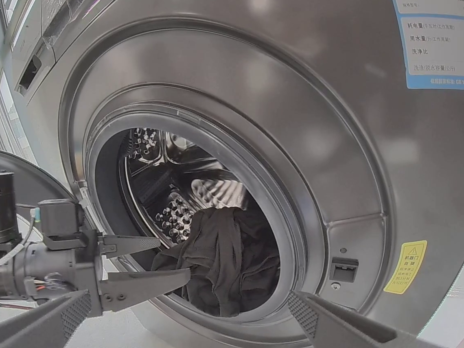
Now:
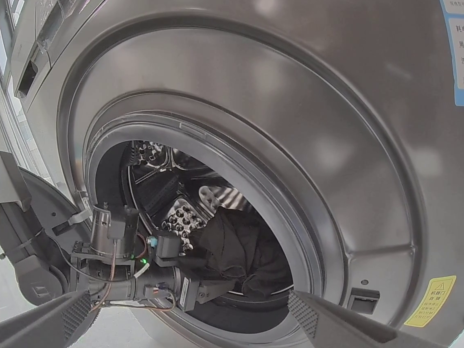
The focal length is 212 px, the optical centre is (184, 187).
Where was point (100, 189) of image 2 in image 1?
[99, 180]
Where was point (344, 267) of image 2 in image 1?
[325, 239]
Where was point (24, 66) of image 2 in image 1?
[26, 62]
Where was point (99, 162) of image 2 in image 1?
[99, 151]
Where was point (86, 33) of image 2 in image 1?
[92, 31]
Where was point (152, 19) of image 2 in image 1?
[154, 21]
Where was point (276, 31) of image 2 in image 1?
[260, 34]
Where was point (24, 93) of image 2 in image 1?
[25, 87]
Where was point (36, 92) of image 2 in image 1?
[38, 87]
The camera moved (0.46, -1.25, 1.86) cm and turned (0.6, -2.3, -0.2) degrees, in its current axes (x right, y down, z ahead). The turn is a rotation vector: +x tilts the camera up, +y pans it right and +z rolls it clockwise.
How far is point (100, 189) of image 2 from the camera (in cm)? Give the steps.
Match in image 1: (99, 180)
Lens distortion: small
Corrected for the turn = (99, 180) rotated by (-0.6, 2.3, 0.2) degrees = (109, 182)
Parallax in x = 109 - 100 = 9 px, too small to triangulate
Estimated depth ≈ 28.8 cm
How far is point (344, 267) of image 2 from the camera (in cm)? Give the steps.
Match in image 1: (325, 239)
Lens distortion: too large to triangulate
Estimated depth ≈ 11.6 cm
